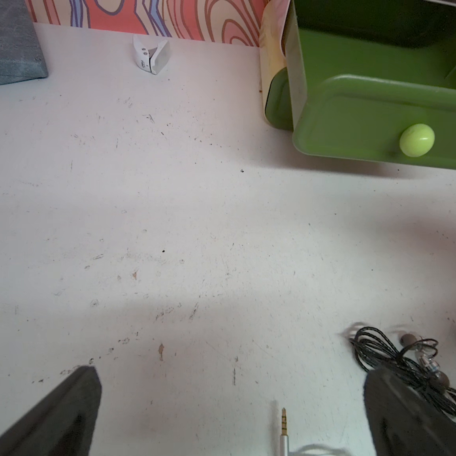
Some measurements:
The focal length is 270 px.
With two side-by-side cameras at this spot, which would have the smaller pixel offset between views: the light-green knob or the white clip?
the white clip
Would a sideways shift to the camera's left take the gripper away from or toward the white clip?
toward
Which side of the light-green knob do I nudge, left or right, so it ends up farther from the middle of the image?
left
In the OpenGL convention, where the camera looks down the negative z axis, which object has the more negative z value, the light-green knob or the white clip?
the white clip
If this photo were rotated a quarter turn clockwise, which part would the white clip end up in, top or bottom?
top
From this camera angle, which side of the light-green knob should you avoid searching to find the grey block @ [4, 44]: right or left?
right
